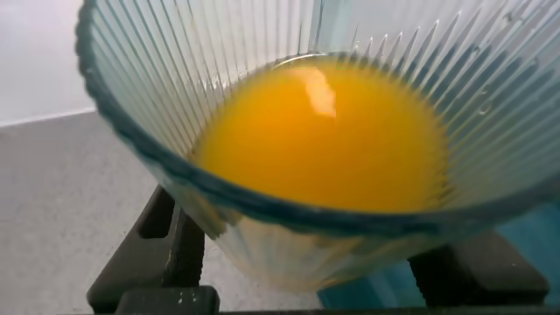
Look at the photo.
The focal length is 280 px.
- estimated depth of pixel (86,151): 504mm.
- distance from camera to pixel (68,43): 425mm.
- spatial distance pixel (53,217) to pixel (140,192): 169mm.
